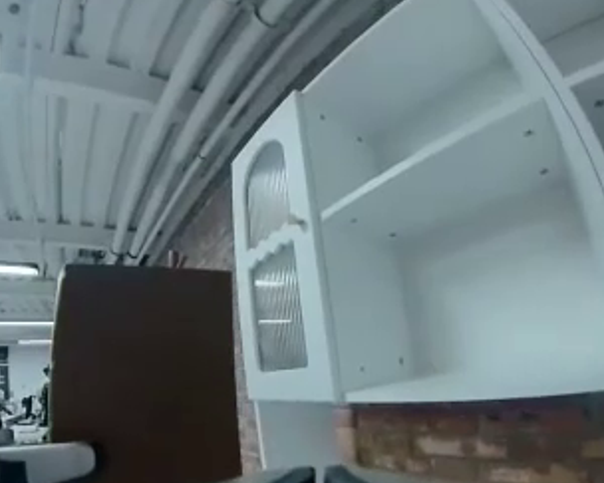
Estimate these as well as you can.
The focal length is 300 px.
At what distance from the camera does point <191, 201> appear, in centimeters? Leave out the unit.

218.3

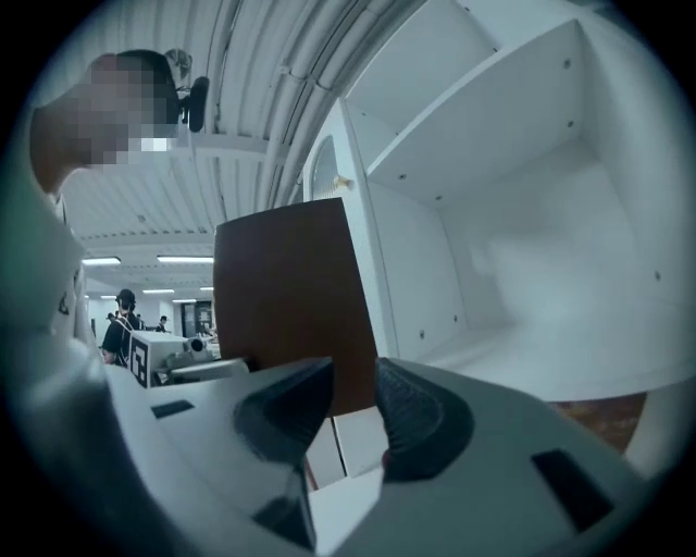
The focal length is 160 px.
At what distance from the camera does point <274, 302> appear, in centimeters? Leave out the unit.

14.8

